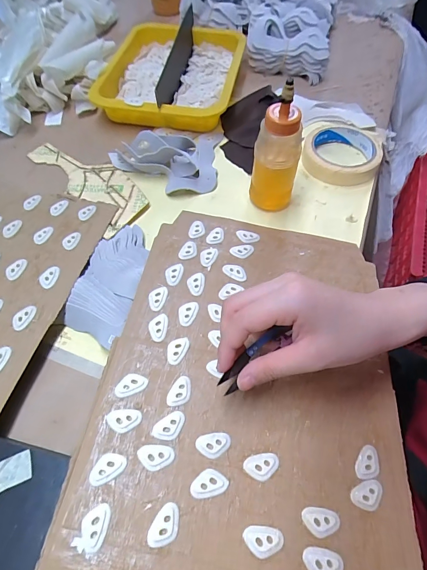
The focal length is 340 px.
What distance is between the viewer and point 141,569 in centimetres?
20.8

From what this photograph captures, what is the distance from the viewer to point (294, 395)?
0.279 m

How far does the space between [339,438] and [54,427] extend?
9.26 inches

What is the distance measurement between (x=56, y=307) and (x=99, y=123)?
32.0 cm

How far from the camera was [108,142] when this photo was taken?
0.476 metres

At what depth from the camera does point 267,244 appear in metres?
0.365

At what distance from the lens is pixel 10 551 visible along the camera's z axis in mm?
223

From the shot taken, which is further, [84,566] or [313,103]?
[313,103]

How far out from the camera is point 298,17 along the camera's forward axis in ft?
1.860

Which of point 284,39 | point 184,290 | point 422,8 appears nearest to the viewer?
point 184,290

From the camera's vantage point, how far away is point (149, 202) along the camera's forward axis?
41.9 cm

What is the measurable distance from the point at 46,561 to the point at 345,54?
0.777m

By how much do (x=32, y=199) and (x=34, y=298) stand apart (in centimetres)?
14.9

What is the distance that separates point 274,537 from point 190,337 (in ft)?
0.508

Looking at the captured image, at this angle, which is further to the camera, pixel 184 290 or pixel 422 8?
pixel 422 8

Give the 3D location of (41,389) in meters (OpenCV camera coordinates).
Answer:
(-0.154, 0.094, 0.301)

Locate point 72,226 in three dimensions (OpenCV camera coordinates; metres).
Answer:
(-0.161, -0.066, 0.382)

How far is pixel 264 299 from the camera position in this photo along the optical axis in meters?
0.237

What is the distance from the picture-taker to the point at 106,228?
38.5cm

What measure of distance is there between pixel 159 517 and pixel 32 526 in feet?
0.291

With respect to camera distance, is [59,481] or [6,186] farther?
[6,186]

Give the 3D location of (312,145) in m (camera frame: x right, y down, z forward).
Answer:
(0.130, -0.183, 0.440)

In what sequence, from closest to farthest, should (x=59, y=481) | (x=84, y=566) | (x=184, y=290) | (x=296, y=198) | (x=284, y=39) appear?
(x=84, y=566)
(x=59, y=481)
(x=184, y=290)
(x=296, y=198)
(x=284, y=39)
